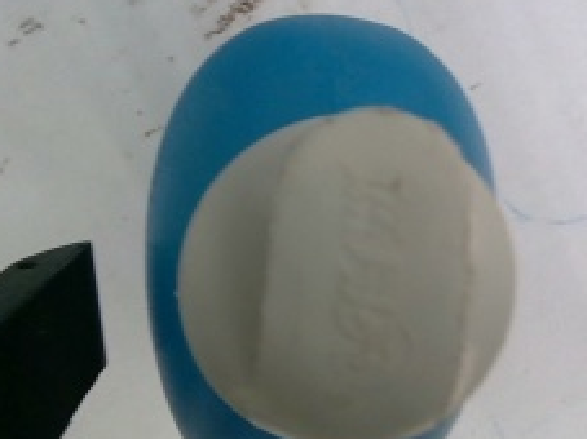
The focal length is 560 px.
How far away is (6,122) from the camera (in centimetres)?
23.6

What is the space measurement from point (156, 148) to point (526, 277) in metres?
0.17

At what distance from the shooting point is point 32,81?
235 mm

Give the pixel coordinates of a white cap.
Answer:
(381, 210)

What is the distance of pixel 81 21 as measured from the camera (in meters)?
0.23

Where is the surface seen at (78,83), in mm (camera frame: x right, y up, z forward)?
(-89, 56, 236)

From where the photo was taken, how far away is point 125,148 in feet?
0.78

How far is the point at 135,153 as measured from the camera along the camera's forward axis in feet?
0.78

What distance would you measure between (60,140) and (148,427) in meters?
0.13

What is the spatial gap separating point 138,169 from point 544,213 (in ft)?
0.58

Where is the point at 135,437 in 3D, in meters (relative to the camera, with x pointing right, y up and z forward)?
(-0.069, -0.096, 0.246)

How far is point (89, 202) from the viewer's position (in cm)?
23.9

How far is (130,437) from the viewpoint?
0.25 metres

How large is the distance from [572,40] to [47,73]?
22.3cm

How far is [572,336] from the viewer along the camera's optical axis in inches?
9.80
